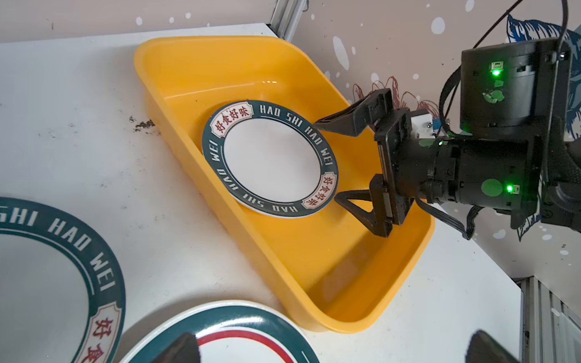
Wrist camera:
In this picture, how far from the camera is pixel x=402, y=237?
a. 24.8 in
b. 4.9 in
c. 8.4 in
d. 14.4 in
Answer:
d.
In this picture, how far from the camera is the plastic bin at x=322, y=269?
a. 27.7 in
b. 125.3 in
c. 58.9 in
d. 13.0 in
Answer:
d.
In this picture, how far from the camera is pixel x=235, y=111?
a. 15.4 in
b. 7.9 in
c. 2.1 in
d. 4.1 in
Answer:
a.
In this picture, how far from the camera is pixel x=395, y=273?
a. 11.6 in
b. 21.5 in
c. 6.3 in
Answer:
a.
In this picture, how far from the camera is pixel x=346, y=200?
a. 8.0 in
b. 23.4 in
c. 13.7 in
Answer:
c.
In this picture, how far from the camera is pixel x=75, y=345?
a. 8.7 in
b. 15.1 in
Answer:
a.
